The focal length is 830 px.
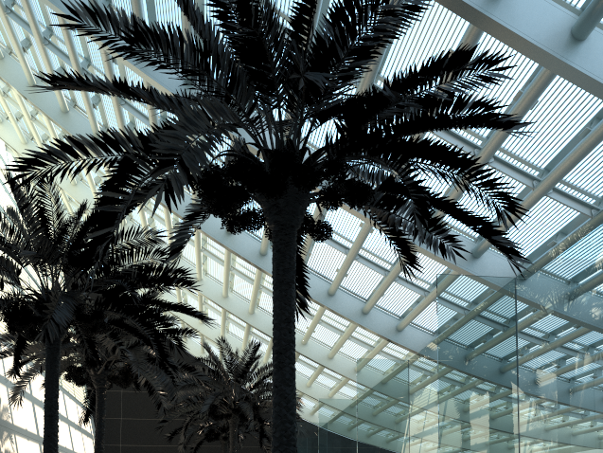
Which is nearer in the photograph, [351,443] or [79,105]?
[351,443]

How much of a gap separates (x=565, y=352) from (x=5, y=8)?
55.3ft

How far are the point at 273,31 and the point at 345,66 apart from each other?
2.55ft

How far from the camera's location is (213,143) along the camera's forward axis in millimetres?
7131

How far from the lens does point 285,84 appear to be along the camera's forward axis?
8.27 meters

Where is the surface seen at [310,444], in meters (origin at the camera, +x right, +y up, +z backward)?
(0.11, -3.46, -12.98)

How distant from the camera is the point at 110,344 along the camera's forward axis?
15.9m

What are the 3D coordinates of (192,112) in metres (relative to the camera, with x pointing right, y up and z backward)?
(-0.89, 0.90, -7.33)

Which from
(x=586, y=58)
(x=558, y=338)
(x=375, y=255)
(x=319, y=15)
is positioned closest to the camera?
(x=558, y=338)

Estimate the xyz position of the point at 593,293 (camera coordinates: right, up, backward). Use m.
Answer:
(1.44, -0.31, -4.04)

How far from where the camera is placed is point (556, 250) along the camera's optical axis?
455 centimetres

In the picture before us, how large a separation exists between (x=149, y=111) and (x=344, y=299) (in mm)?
6457

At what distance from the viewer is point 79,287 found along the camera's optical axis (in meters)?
15.5

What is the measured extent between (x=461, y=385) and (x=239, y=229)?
469 cm

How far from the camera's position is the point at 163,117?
1836cm

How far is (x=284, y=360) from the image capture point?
8.19 metres

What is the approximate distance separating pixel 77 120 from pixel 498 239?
48.3ft

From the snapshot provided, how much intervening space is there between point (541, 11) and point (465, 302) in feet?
16.8

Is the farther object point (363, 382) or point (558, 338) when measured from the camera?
point (363, 382)

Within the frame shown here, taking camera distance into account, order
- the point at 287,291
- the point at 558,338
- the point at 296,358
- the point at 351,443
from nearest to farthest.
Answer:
1. the point at 558,338
2. the point at 287,291
3. the point at 351,443
4. the point at 296,358

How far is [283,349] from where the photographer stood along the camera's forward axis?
8.22 metres

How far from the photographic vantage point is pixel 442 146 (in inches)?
349

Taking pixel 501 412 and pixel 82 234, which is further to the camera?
pixel 82 234
